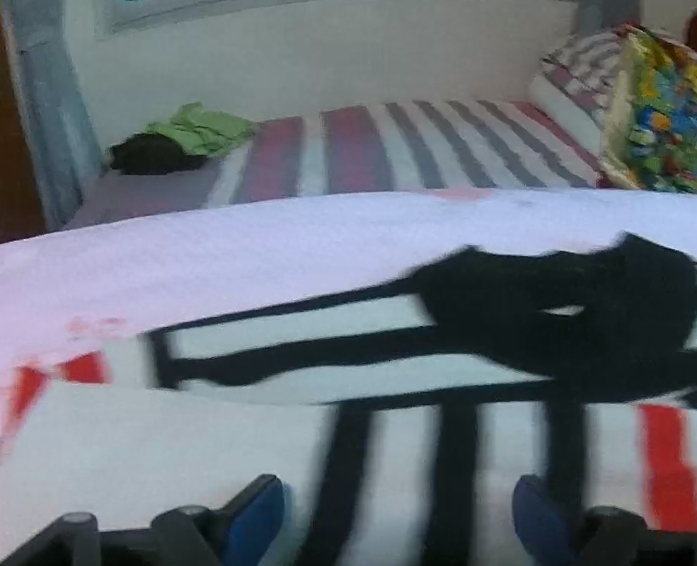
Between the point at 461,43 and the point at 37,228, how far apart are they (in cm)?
159.9

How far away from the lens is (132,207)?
1.137m

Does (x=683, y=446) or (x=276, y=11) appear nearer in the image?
(x=683, y=446)

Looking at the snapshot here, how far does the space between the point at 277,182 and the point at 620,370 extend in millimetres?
1026

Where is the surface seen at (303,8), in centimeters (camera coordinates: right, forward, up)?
(-15.7, 151.5, 87.9)

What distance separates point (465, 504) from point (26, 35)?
5.767 feet

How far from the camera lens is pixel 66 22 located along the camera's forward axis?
4.609ft

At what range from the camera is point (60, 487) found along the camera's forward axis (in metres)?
0.154

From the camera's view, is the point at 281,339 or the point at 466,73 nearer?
the point at 281,339

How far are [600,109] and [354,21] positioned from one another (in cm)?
81.4

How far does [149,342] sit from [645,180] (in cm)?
116.0

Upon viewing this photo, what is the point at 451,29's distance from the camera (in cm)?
157.0

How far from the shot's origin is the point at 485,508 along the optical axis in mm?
138

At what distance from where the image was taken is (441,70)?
1631 millimetres

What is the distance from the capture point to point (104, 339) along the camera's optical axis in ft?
0.817

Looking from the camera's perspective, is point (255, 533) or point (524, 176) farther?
point (524, 176)

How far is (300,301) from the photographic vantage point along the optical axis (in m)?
0.245

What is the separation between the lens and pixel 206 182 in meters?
1.197

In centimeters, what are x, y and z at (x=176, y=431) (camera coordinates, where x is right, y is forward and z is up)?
(-6.3, 17.8, -5.1)

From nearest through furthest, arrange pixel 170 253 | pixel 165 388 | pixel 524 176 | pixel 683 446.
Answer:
pixel 683 446 → pixel 165 388 → pixel 170 253 → pixel 524 176

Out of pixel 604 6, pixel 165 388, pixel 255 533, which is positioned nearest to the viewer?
pixel 255 533

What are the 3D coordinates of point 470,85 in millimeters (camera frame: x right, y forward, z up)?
(392, 1658, 673)

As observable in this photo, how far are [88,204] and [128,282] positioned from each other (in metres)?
1.067
